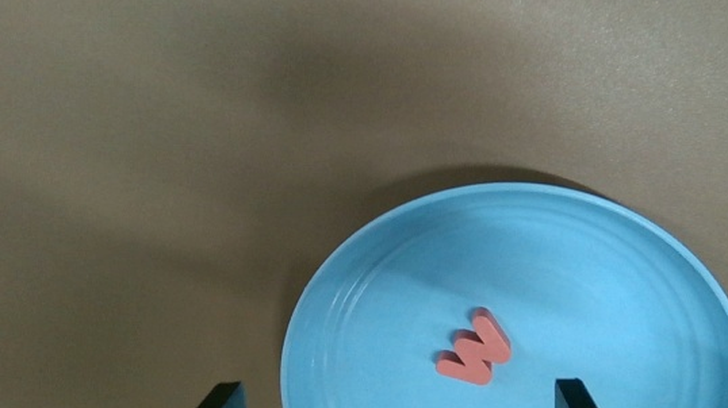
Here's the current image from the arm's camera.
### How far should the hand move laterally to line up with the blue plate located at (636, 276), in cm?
Should be 9.4 centimeters to the right.

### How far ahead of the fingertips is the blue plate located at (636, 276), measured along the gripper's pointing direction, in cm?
5.4 centimeters forward.

